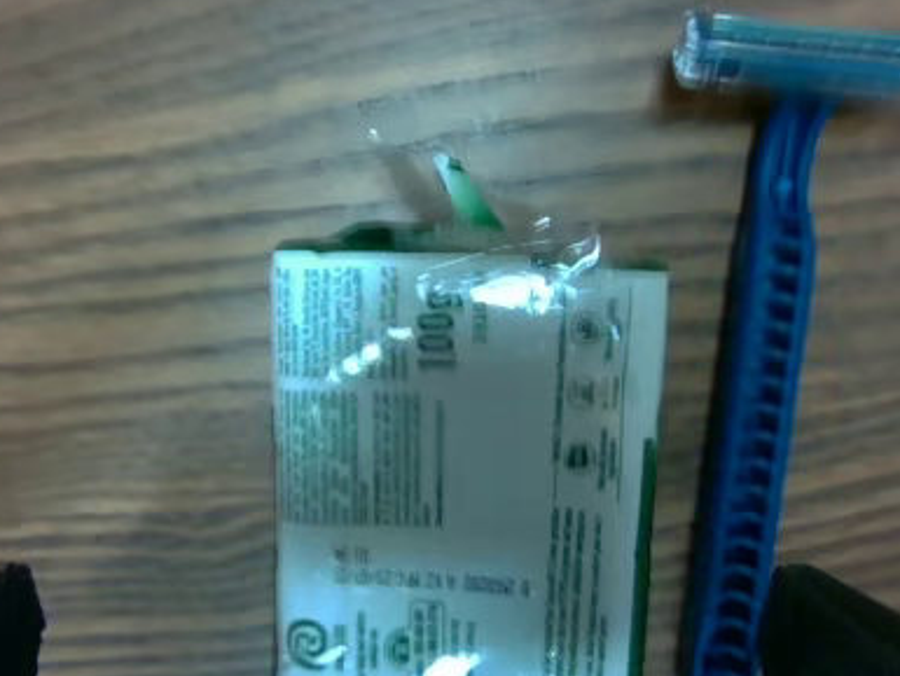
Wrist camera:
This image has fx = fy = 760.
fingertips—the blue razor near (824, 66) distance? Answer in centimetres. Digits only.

10

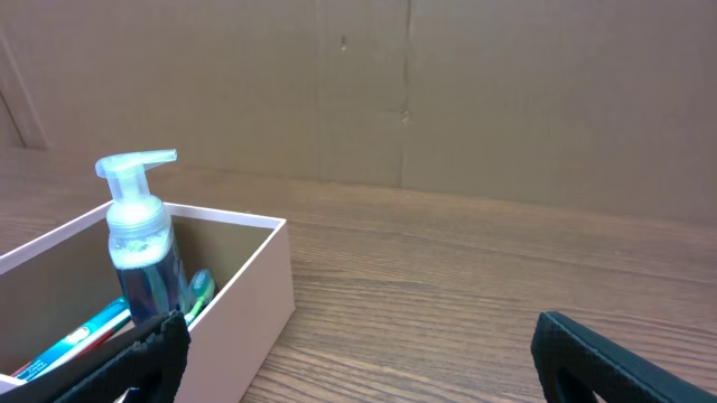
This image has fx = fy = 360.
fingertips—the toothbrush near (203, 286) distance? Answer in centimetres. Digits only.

30

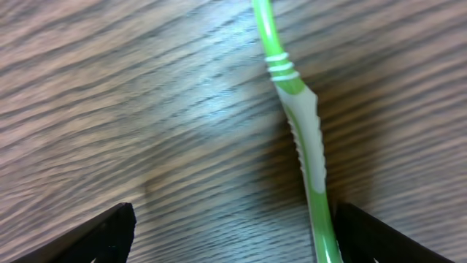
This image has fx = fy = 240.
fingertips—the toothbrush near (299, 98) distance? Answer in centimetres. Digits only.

5

